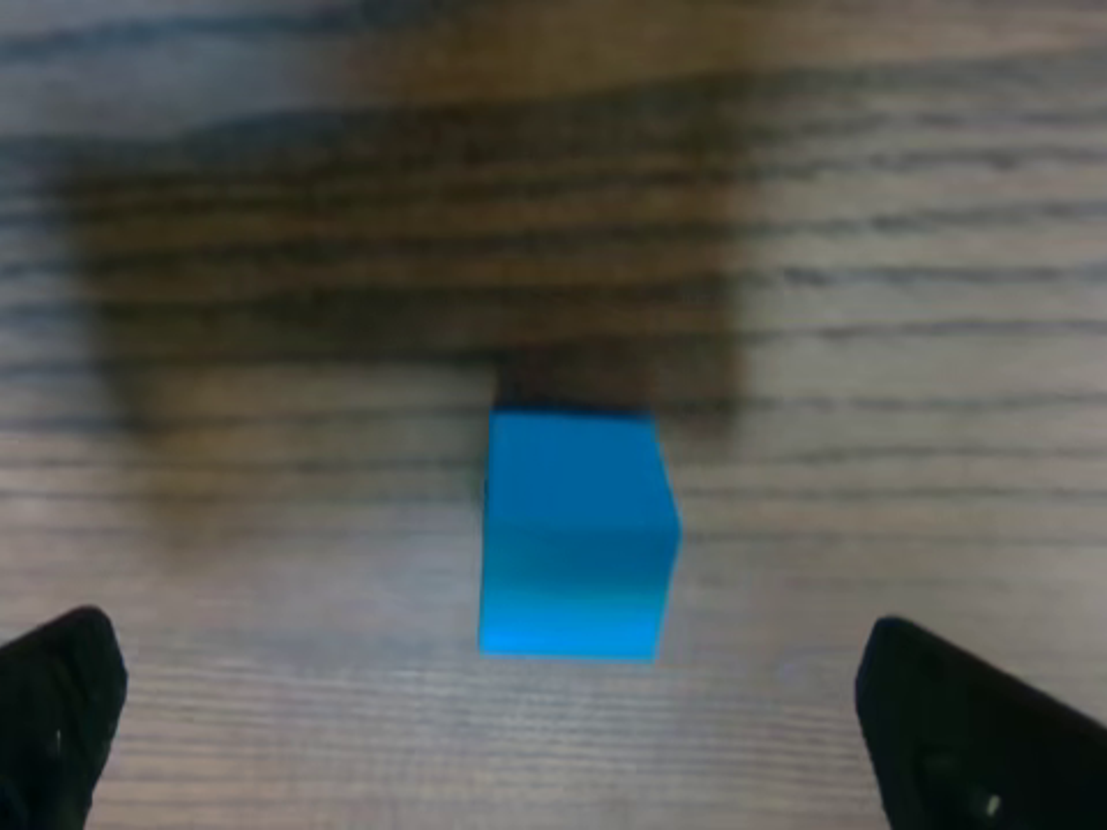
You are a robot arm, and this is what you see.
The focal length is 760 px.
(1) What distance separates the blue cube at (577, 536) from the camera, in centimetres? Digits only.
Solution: 9.9
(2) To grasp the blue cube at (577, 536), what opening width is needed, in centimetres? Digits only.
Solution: 2.6
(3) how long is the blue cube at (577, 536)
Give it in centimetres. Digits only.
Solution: 3.7
